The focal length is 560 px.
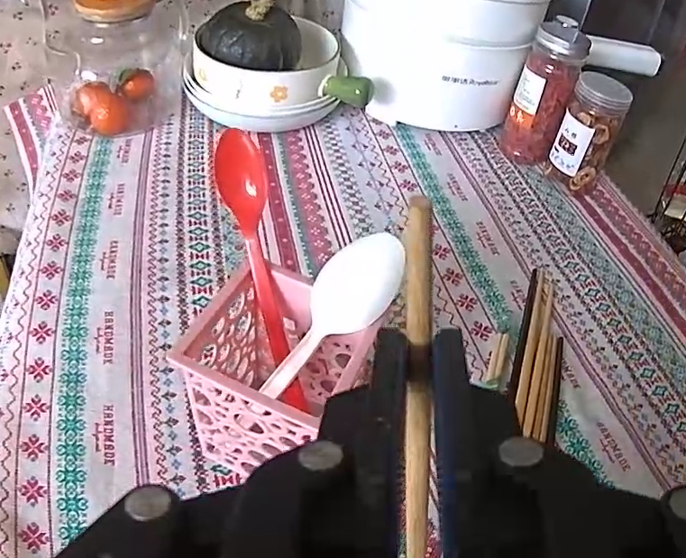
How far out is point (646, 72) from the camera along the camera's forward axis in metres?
0.615

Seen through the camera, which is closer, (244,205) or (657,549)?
(657,549)

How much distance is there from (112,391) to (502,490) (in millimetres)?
301

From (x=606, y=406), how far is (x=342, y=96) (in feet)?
1.168

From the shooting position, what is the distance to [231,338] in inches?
11.07

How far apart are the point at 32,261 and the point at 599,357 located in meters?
0.433

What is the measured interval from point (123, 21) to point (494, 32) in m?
0.349

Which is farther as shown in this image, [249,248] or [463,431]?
[249,248]

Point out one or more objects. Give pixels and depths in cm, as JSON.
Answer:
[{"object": "striped tablecloth", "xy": [100, 324], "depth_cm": 34.9}, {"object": "bamboo chopstick", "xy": [417, 270], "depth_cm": 14.4}, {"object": "squash", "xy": [253, 63], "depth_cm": 48.0}]

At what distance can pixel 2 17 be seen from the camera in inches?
18.99

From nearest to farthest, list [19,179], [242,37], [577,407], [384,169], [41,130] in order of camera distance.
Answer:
[577,407] → [242,37] → [384,169] → [41,130] → [19,179]

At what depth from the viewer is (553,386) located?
360mm

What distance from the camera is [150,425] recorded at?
0.310m

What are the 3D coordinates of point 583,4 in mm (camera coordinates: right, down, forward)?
(324, -373, 639)

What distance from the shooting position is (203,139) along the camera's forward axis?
511 mm

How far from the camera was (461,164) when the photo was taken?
0.541m

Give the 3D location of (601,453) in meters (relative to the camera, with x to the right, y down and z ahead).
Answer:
(0.164, 0.120, 0.323)

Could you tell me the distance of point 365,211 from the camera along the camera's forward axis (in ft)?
1.549
